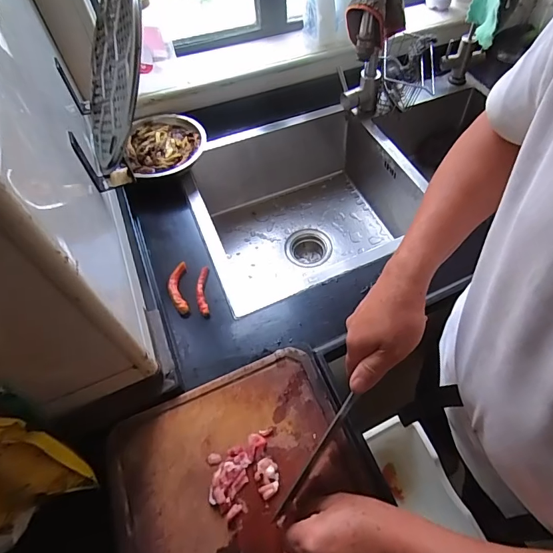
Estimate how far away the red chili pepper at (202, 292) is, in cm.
64.9
